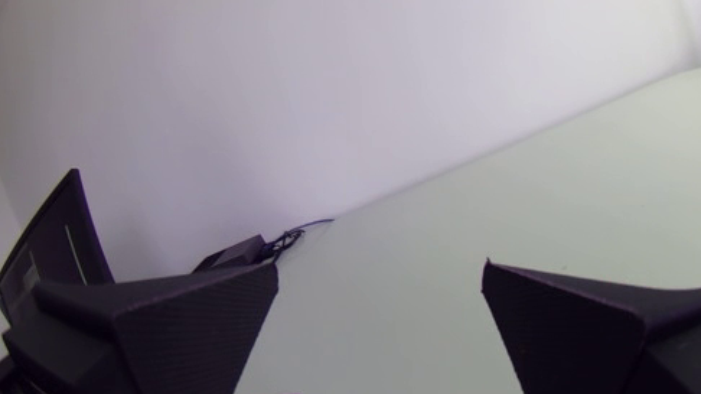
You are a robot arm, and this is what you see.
depth at the spot at pixel (623, 127) (inches) ... 19
farther object (the spot at pixel (385, 175) | the spot at pixel (378, 279)) ... spot at pixel (385, 175)
depth to the spot at pixel (620, 147) (inches) ... 17
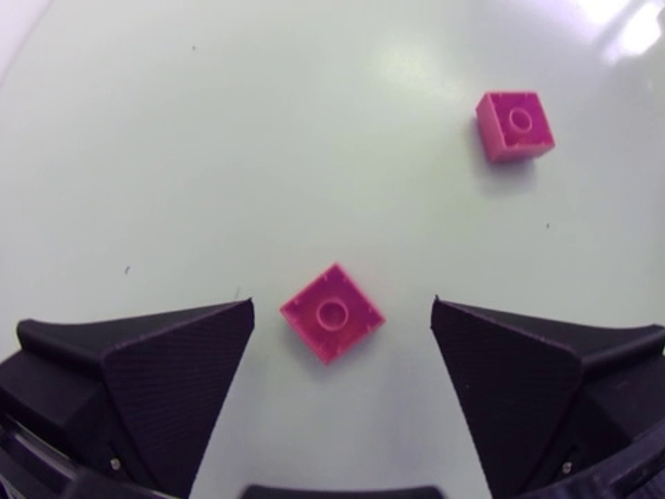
depth at the spot at pixel (326, 111) (inches) ... 6
farther object (the spot at pixel (453, 221) | the spot at pixel (527, 329)) ... spot at pixel (453, 221)
depth to the spot at pixel (87, 136) (inches) ... 7
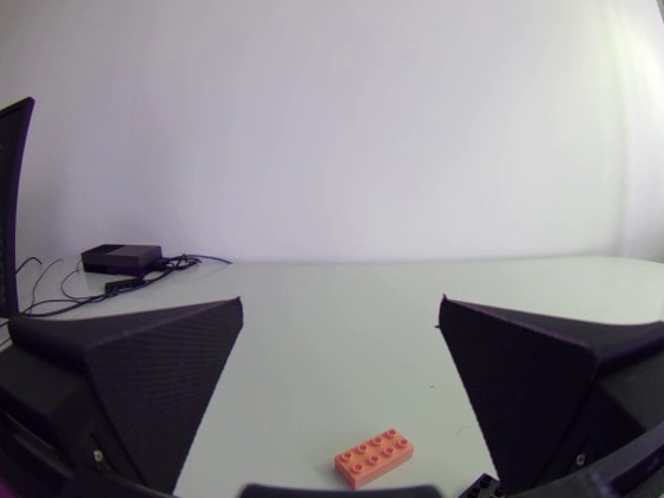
depth at the spot at pixel (307, 198) (inches) ... 30
farther object (the spot at pixel (601, 288) | the spot at pixel (334, 14)) ... spot at pixel (334, 14)
depth to the spot at pixel (201, 47) (inches) ... 26
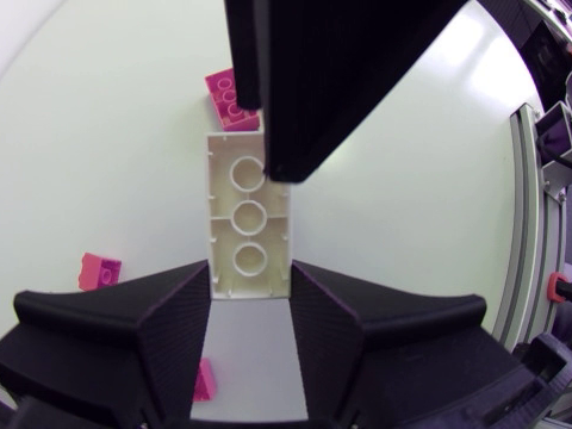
depth at the spot at pixel (20, 144) (inches) ... 9
farther object (the spot at pixel (230, 147) | the spot at pixel (88, 62)) ... spot at pixel (88, 62)
depth to the spot at pixel (466, 267) (inches) ... 8
